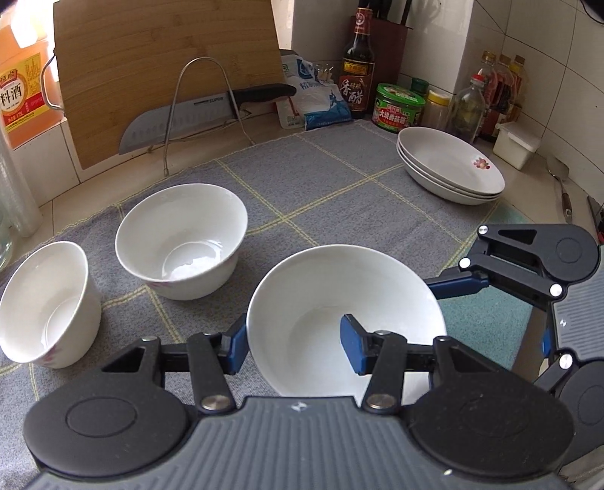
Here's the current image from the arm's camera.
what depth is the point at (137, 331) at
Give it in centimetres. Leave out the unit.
19.4
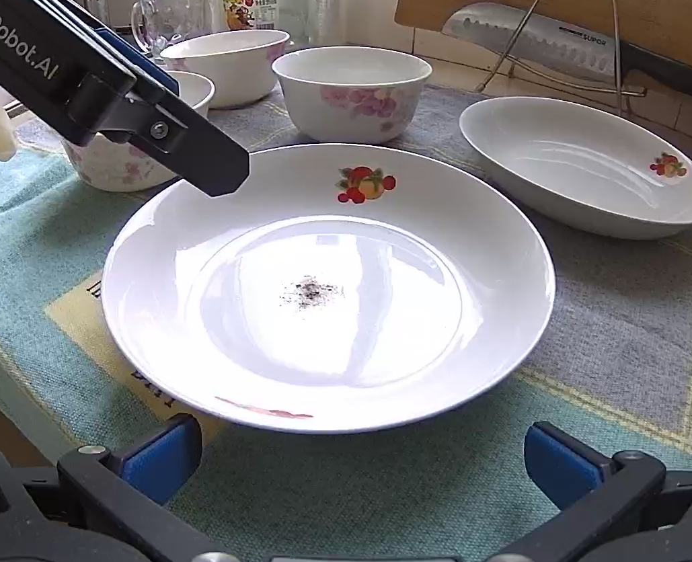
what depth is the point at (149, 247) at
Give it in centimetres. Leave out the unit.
21.0
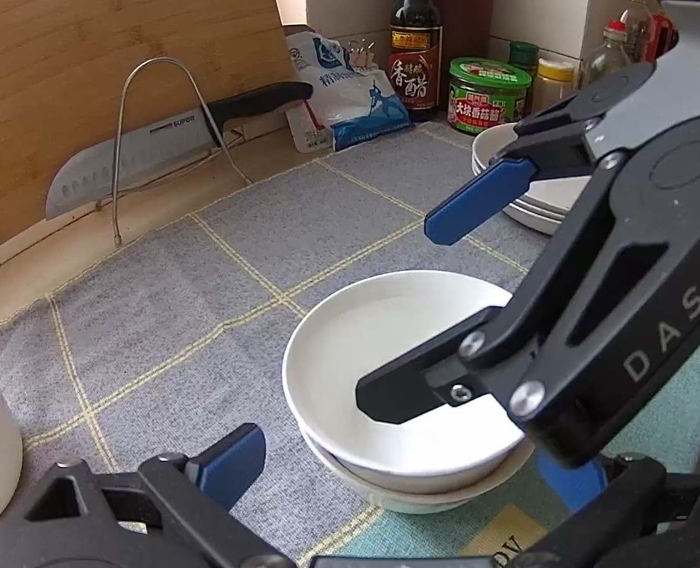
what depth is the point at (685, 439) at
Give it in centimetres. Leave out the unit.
20.9
